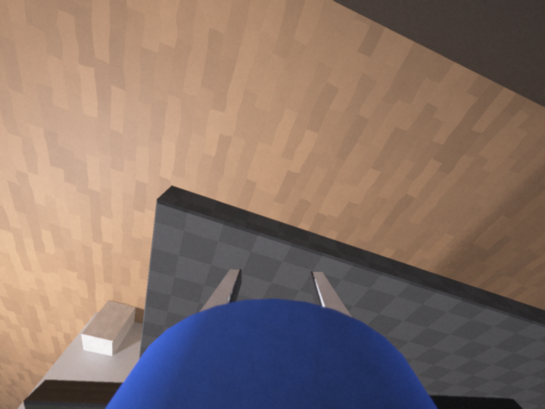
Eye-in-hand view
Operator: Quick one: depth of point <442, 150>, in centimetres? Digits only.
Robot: 82.0
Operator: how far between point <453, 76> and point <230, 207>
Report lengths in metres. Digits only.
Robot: 0.912
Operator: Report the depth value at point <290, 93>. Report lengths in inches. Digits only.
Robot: 29.4
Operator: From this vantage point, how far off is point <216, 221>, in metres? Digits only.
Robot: 0.172
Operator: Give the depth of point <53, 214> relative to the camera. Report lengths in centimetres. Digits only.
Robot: 105.2
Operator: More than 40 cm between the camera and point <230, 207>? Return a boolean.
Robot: False
